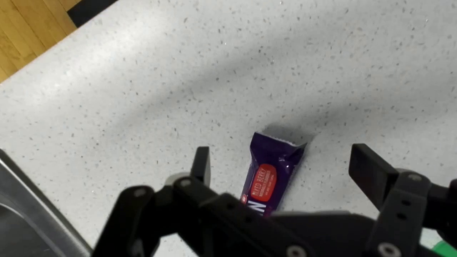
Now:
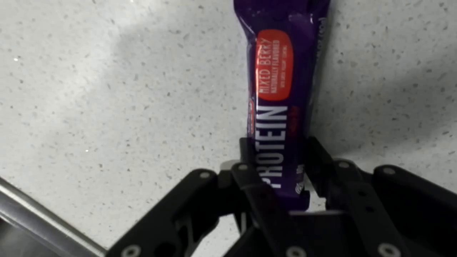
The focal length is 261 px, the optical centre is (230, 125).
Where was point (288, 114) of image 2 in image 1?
[265, 209]
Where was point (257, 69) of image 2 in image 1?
[254, 182]
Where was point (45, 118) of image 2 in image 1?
[103, 169]
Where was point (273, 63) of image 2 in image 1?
[264, 181]
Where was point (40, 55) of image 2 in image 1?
[118, 133]
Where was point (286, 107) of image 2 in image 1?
[265, 206]
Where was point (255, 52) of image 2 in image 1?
[256, 173]
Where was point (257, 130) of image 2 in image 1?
hidden
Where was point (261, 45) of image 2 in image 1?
[260, 171]
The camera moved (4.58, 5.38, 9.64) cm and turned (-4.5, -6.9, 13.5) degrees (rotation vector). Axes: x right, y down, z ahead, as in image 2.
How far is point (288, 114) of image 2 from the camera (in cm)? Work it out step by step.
Same point in image 1: (265, 209)
Lens distortion: small
Without the rotation = (265, 209) rotated by (4.5, 6.9, -13.5) degrees = (313, 175)
Parallax in y = 175 − 114 = 61 px
Pixels from centre = 175 − 125 = 50 px
Depth = (focal length × move down − pixels from centre × move ahead) ÷ parallax = (261 × 5.38 − 50 × 9.64) ÷ 61 = (1404.18 − 482) ÷ 61 = 922.18 ÷ 61 = 15.1 cm
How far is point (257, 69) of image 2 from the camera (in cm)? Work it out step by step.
Same point in image 1: (254, 182)
Lens distortion: small
Without the rotation = (254, 182) rotated by (4.5, 6.9, -13.5) degrees = (296, 151)
Parallax in y = 151 − 69 = 82 px
Pixels from centre = 151 − 125 = 26 px
Depth = (focal length × move down − pixels from centre × move ahead) ÷ parallax = (261 × 5.38 − 26 × 9.64) ÷ 82 = (1404.18 − 250.64) ÷ 82 = 1153.54 ÷ 82 = 14.1 cm
